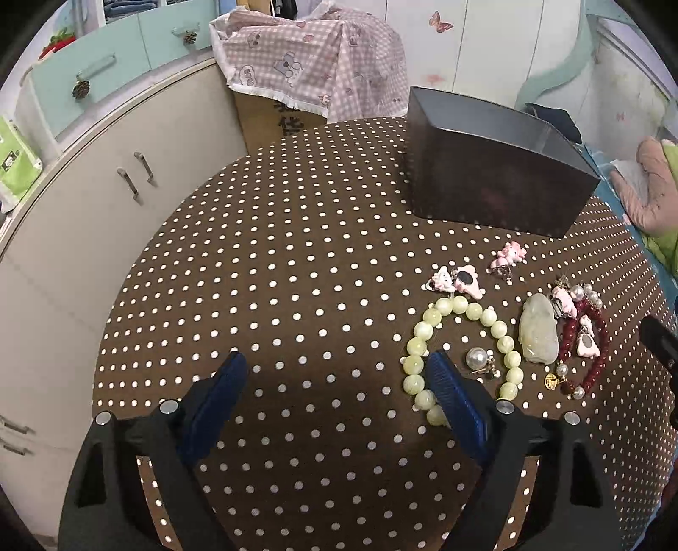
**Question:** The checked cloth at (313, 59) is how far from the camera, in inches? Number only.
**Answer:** 21.0

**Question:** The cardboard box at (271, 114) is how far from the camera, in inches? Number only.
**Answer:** 30.8

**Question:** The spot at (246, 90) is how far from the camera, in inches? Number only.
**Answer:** 25.9

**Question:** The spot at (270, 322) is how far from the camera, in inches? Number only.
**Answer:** 5.3

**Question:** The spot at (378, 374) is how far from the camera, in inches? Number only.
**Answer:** 4.7

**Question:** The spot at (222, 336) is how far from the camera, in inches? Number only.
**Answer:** 5.1

